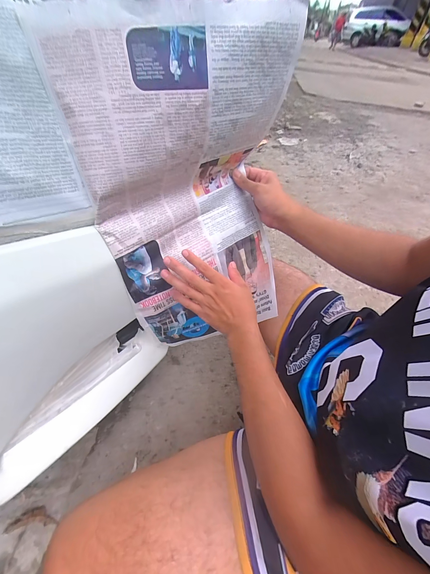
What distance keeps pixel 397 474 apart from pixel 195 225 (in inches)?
16.16

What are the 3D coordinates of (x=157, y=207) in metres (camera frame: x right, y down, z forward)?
(-0.092, -0.124, 0.398)

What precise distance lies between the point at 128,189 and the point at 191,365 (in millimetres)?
534

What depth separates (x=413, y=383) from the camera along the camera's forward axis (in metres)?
0.18

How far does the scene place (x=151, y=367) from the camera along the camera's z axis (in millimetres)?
559

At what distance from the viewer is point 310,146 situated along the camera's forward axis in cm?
183.0

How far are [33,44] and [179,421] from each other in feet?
2.28

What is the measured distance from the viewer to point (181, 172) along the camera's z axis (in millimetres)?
375

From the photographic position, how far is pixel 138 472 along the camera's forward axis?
0.35 meters

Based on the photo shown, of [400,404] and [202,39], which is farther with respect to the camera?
[202,39]

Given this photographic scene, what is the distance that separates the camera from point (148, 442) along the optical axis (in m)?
0.58

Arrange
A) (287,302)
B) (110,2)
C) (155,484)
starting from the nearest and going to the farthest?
(110,2) < (155,484) < (287,302)

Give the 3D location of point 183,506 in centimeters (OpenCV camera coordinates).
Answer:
(-3.8, 26.8, 28.1)

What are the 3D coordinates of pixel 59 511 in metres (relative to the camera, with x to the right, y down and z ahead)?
(-0.325, 0.469, 0.476)

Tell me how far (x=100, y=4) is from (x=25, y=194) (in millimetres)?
198

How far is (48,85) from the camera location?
0.27m

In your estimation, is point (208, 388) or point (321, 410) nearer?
point (321, 410)

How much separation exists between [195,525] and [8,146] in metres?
0.46

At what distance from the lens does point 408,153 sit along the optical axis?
1.75 m

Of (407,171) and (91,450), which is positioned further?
(407,171)

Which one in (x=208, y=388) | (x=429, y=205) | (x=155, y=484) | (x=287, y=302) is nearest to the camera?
(x=155, y=484)

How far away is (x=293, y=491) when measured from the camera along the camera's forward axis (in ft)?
0.69

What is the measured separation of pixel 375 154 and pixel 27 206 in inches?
83.47
